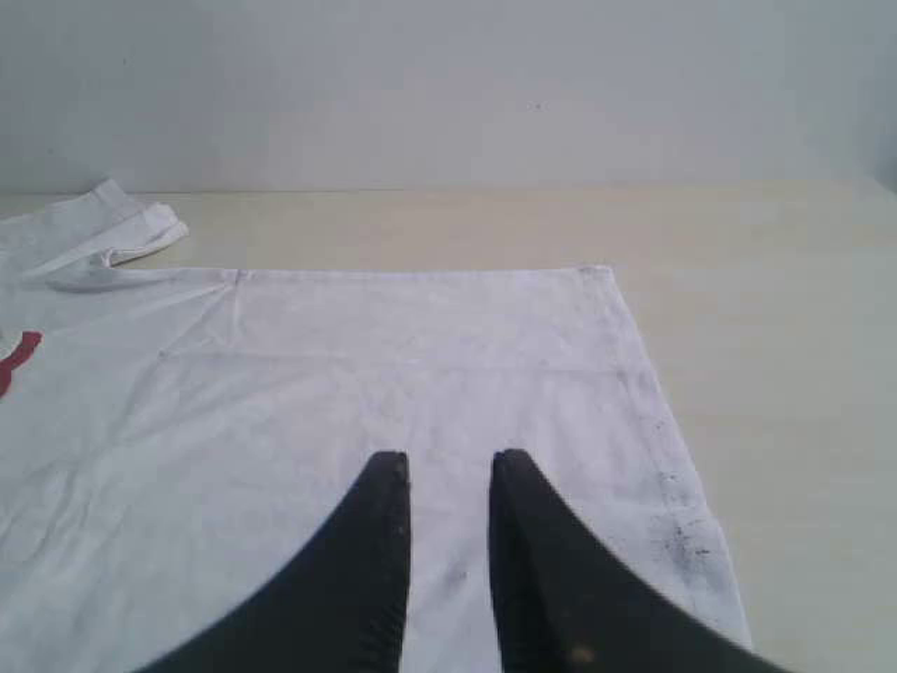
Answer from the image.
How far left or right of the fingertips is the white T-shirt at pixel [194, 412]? left 5.7 inches
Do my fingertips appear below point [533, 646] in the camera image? no
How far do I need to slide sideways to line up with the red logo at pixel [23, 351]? left 10.8 inches
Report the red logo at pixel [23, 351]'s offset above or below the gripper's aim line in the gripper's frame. down 4.4 inches
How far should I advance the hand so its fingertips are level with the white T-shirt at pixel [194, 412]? roughly 10.2 inches
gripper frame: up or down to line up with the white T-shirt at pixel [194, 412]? down
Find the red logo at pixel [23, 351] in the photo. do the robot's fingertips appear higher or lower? lower
